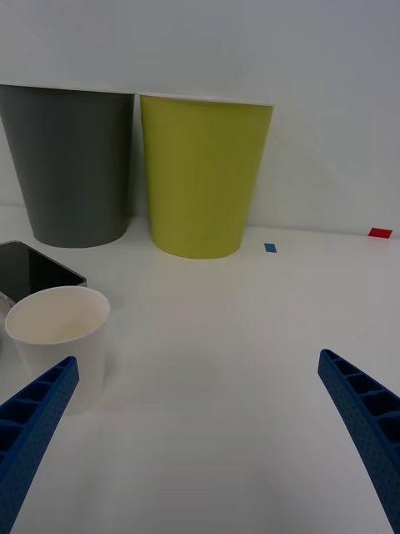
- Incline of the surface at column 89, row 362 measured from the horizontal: 82°
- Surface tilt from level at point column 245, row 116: 76°
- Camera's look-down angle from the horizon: 28°
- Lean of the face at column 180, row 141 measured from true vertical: 7°
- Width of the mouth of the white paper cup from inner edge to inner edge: 0.067 m
